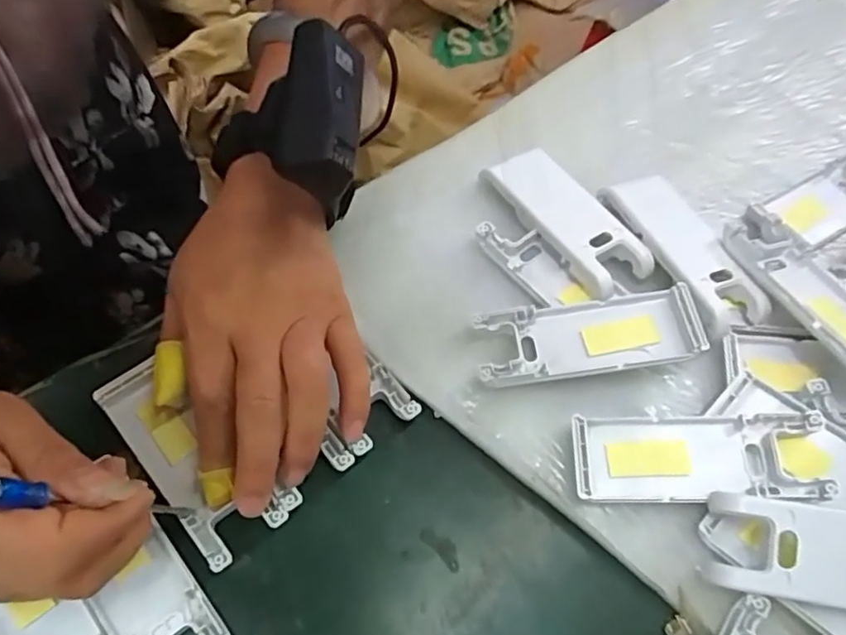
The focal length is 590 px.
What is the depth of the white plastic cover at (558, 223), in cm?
32.2
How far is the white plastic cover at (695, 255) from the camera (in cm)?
30.3
